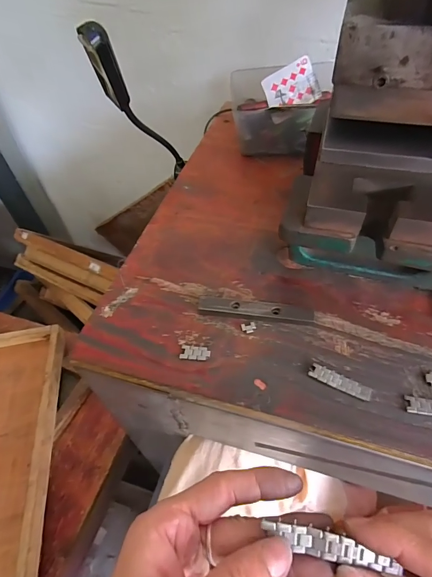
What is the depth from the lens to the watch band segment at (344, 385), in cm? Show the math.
Opposite edges: (309, 367), (372, 397)
Actual size across the line of sight ≈ 5.3 cm
Size in pixels = √((372 − 309)² + (397 − 367)²) = 70 px
Focal length ≈ 350 px
Distance = focal length × actual size ÷ size in pixels = 350 × 5.3 ÷ 70 = 26.5 cm
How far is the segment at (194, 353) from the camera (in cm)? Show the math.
Opposite edges: (181, 351), (210, 355)
Actual size across the line of sight ≈ 2.5 cm
Size in pixels = √((210 − 181)² + (355 − 351)²) = 29 px
Distance = focal length × actual size ÷ size in pixels = 350 × 2.5 ÷ 29 = 30.2 cm
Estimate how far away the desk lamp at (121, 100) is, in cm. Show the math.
Opposite edges: (81, 24), (175, 179)
Actual size across the line of sight ≈ 19.7 cm
Size in pixels = √((175 − 81)² + (179 − 24)²) = 181 px
Distance = focal length × actual size ÷ size in pixels = 350 × 19.7 ÷ 181 = 38.1 cm
